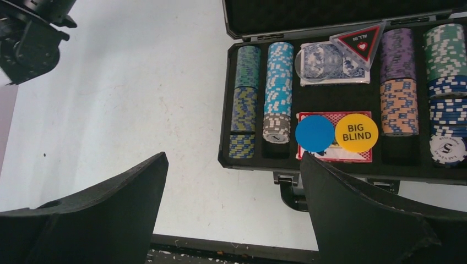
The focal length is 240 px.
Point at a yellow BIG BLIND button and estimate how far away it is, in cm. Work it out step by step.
Location: (356, 127)
Endpoints: (356, 114), (356, 152)
Span in the image = 152 - 114 = 38 px
Physical span ~ 4.8 cm
Distance = focal length * physical span / span in the image = 240 * 4.8 / 38 = 30.3 cm
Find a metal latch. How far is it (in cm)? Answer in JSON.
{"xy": [282, 177], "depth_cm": 34.3}
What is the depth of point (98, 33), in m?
0.60
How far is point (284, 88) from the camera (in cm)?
34.2
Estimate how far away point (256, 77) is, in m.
0.37
